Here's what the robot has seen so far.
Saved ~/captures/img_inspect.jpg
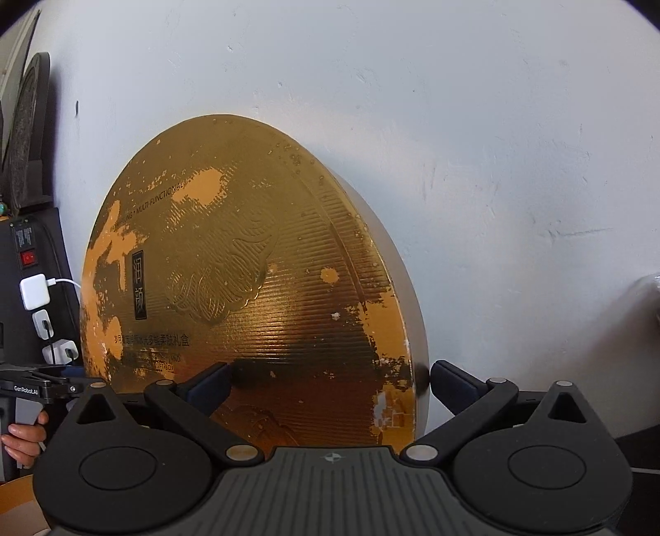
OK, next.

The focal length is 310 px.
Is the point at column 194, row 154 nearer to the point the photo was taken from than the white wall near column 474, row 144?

yes

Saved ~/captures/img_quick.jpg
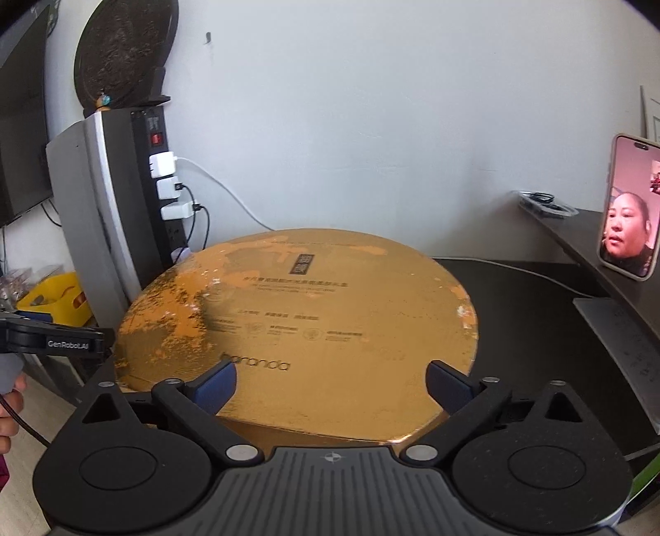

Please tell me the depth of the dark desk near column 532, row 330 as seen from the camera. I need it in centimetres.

37.5 cm

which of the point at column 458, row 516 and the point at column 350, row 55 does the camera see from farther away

the point at column 350, row 55

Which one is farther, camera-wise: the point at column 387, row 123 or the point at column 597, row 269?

the point at column 387, row 123

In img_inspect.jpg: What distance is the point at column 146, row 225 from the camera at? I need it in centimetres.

16.1 cm

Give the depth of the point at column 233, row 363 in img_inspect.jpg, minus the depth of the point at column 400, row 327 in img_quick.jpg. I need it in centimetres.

-12.6 cm

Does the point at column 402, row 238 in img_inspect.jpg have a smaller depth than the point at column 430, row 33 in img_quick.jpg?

yes

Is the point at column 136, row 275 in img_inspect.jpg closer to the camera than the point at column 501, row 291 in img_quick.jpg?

yes

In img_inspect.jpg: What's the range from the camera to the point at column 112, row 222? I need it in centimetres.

18.4 cm

